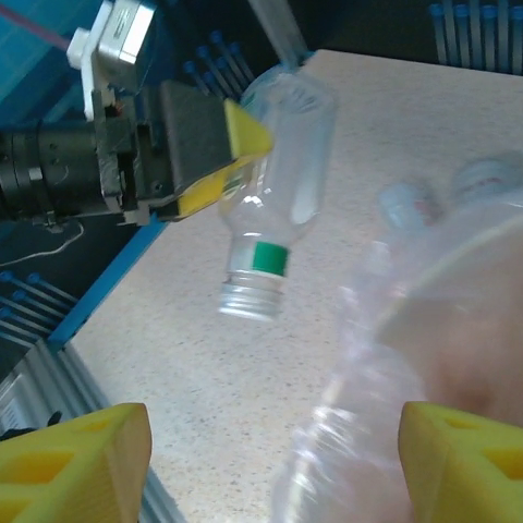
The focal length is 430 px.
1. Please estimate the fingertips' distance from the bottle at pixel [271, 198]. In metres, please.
From the end effector fingertips to the bottle at pixel [271, 198] it is 0.194 meters.
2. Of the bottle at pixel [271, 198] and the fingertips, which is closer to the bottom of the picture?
The fingertips are nearer the bottom of the picture than the bottle at pixel [271, 198].
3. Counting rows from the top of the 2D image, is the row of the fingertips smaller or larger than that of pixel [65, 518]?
The row number is smaller for the fingertips.
